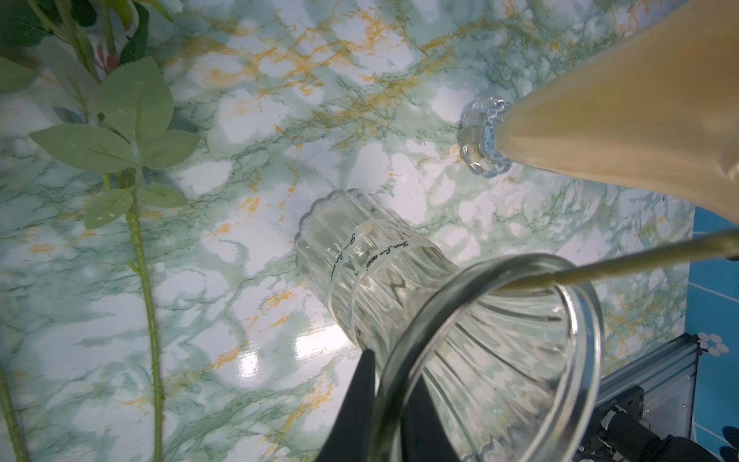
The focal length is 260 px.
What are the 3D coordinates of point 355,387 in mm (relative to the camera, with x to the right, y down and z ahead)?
(-7, 45, 73)

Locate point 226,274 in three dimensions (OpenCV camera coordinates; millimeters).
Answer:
(-147, 51, 244)

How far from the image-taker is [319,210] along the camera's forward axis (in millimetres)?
259

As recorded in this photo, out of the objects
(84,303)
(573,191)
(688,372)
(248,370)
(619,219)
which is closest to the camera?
(84,303)

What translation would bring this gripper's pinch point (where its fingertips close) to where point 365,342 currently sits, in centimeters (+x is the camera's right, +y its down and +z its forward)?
(-0.8, 0.8, 3.4)

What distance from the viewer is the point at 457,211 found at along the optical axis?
1.074 feet

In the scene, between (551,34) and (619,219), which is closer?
(551,34)

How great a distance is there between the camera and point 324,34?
0.812 ft

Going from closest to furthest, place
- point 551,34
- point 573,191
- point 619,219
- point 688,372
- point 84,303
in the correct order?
point 84,303 < point 551,34 < point 573,191 < point 619,219 < point 688,372

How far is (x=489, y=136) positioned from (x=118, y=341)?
0.41 metres

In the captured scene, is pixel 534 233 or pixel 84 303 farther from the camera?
pixel 534 233

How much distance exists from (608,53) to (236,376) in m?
0.40

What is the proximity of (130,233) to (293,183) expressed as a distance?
5.33 inches

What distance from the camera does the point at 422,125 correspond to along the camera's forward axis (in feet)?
0.97

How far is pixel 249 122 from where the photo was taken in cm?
23.5

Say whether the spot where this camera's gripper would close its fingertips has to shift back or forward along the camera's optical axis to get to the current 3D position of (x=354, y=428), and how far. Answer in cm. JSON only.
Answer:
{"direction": "back", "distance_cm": 3.4}

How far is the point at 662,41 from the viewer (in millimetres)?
139

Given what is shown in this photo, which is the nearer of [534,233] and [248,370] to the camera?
[248,370]

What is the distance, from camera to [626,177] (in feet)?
0.59

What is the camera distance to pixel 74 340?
8.29 inches

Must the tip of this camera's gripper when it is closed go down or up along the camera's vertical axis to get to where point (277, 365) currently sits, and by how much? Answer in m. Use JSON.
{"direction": "down", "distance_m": 0.096}

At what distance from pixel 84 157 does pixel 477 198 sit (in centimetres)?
35.9

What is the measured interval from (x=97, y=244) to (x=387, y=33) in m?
0.31

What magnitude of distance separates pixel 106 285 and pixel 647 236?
76.9 cm

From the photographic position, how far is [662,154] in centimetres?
14.2

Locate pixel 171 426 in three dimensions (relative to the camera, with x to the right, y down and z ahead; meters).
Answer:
(-0.198, 0.185, 0.243)

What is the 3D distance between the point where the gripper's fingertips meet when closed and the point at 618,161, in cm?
19.3
